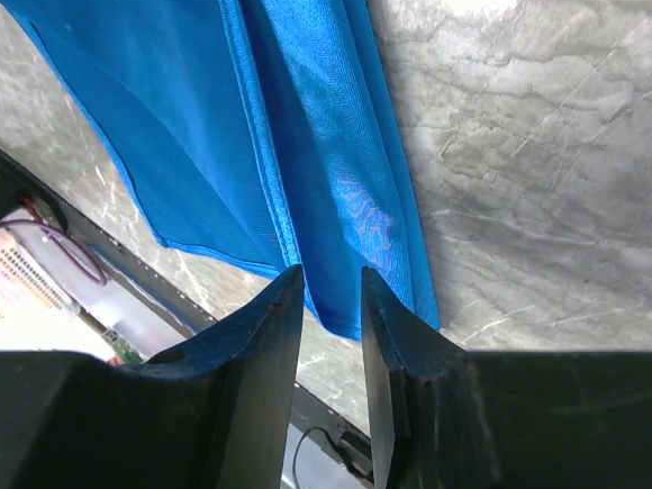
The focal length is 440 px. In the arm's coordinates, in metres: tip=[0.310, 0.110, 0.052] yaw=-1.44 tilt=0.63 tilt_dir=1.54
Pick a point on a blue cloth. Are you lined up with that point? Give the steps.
Blue cloth: at (226, 77)
Going straight down, the gripper lands at: (375, 230)
Offset right in the picture ≈ -0.076 m
Offset up in the picture ≈ 0.037 m
Picture right, in the arm's axes = (cos(yaw), sin(yaw)) = (cos(-1.44), sin(-1.44)) = (0.130, -0.991)
Picture up, in the arm's axes = (-sin(yaw), cos(yaw)) = (0.991, 0.130)
Move = offset right · picture right + offset up · picture up = -0.076 · (0.130, -0.991) + 0.037 · (0.991, 0.130) = (0.027, 0.080) m
New position = tip + move = (0.310, 0.110) + (0.027, 0.080) = (0.337, 0.190) m
Distance to move = √(0.027² + 0.080²) = 0.084 m
Lined up (within 0.02 m)? 0.084 ≥ 0.02, so no
